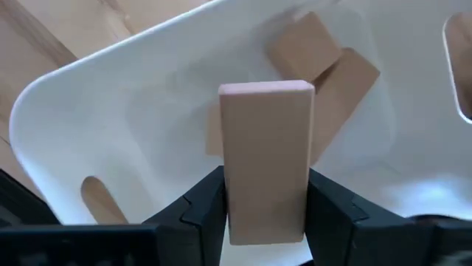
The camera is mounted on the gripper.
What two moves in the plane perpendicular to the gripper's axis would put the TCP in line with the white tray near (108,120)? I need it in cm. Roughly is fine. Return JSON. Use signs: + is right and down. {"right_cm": -10, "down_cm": -1}
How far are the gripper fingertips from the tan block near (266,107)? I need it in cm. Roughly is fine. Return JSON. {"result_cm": 4}
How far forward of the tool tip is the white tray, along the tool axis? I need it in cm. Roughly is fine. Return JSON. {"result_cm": 6}
